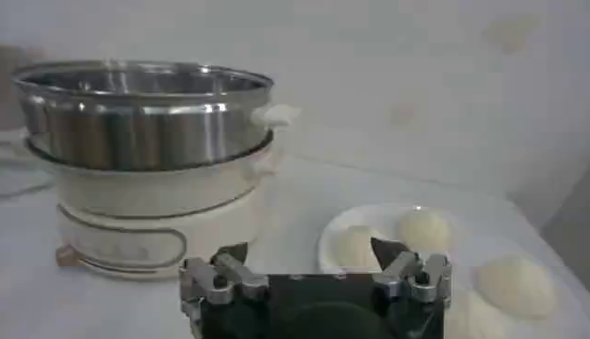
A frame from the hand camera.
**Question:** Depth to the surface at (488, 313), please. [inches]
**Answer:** The camera is 13.4 in from the surface at (488, 313).

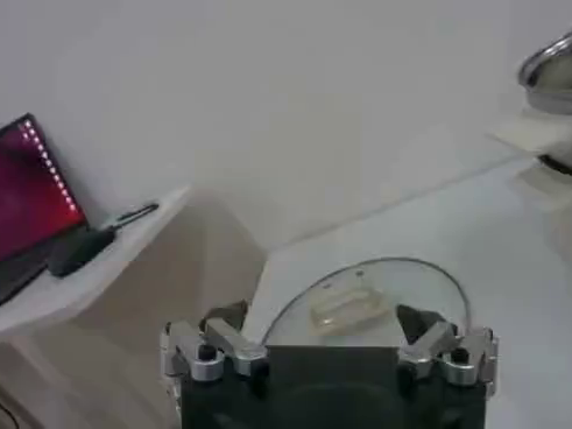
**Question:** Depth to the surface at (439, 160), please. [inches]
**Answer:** The camera is 27.4 in from the surface at (439, 160).

